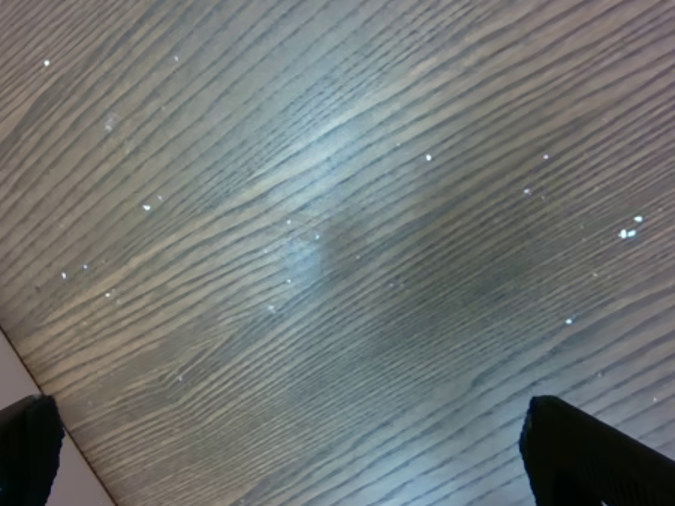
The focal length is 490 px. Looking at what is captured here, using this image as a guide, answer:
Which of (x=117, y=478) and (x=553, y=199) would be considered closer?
(x=553, y=199)

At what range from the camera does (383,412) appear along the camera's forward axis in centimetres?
29.6

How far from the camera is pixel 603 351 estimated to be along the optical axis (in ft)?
0.92

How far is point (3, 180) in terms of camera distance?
29.5 cm

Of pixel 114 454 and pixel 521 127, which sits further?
pixel 114 454

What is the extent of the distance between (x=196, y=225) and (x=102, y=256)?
68 millimetres

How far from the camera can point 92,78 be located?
280 millimetres

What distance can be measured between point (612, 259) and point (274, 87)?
0.20 meters

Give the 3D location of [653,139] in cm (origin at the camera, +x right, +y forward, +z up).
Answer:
(15.9, 26.2, 5.7)

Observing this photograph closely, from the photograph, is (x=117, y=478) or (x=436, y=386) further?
(x=117, y=478)

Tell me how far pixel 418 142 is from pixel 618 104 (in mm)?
100

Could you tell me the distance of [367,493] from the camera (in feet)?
1.00

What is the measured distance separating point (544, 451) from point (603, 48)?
0.24 m

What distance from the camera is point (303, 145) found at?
276 mm

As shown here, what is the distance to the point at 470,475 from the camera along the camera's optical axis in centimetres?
29.7

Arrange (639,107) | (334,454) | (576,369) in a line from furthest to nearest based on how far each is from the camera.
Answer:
1. (334,454)
2. (576,369)
3. (639,107)

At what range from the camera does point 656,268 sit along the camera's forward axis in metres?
0.27

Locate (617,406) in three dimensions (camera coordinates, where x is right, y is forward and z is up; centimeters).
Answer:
(15.2, 28.4, -8.4)

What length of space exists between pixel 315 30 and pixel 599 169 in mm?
168

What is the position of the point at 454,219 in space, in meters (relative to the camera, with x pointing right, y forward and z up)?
(0.063, 0.276, 0.019)

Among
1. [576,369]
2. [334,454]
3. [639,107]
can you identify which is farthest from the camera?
[334,454]

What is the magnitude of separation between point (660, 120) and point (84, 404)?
1.240 ft

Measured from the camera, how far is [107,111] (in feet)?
0.93
